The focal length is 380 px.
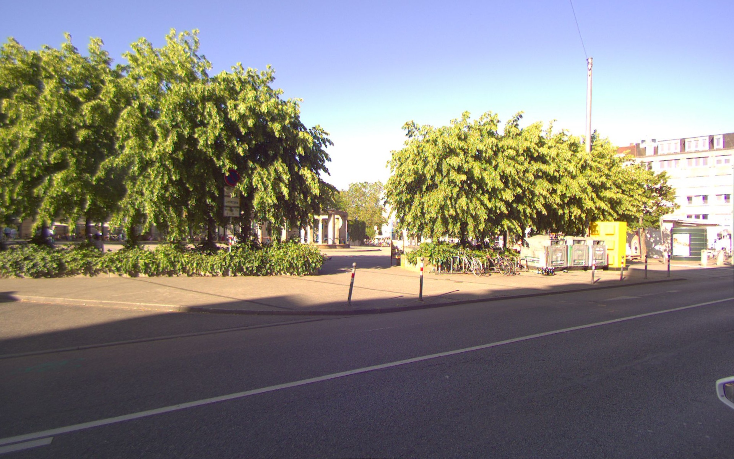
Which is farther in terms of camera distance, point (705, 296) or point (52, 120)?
point (52, 120)

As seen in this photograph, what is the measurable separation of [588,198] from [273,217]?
49.2 ft

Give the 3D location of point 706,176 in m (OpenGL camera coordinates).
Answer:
(57.24, 9.13, -64.03)

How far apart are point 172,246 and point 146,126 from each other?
4011mm

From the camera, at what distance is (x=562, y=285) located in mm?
12392

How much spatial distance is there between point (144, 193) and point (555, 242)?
1652 cm

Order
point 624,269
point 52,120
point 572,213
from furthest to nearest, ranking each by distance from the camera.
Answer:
point 572,213 → point 624,269 → point 52,120

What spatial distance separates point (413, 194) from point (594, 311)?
979 cm

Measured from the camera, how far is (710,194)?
63761 mm

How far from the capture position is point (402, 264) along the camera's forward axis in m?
17.4

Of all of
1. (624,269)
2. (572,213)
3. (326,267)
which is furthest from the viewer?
(572,213)

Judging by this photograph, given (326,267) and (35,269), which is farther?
(326,267)

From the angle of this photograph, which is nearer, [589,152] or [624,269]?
[624,269]

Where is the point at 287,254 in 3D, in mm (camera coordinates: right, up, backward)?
(-3050, -785, -13945)

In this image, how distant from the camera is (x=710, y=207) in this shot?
209 ft

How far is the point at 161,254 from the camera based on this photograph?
1280 centimetres

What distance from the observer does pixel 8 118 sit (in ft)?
39.1

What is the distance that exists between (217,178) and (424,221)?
8641 mm

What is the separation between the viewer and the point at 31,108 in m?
10.9

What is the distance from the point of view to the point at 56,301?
8465 millimetres

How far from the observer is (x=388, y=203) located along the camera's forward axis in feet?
54.1

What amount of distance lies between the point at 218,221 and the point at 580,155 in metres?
17.5

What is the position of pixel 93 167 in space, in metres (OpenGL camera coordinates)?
(-8.64, 1.94, -11.77)
